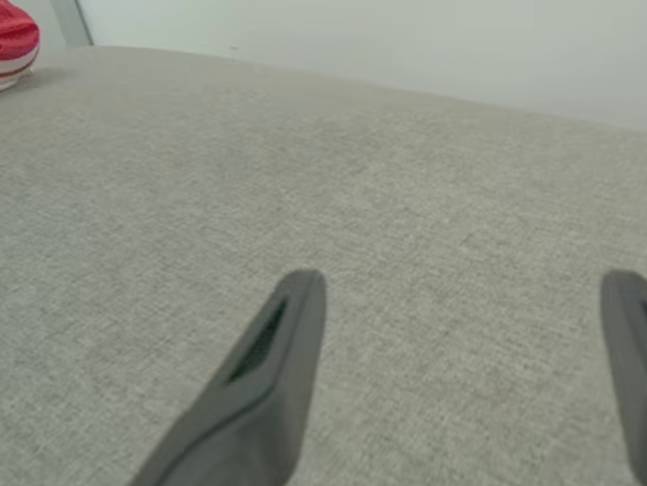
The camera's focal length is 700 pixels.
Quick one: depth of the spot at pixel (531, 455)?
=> Approximately 0.160 meters.
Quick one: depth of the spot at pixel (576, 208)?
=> Approximately 0.254 meters.
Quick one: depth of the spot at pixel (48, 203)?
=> Approximately 0.315 meters.
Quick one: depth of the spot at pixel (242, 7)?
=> Approximately 0.738 meters.
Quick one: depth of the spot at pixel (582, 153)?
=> Approximately 0.305 meters.
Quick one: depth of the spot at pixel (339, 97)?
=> Approximately 0.418 meters.
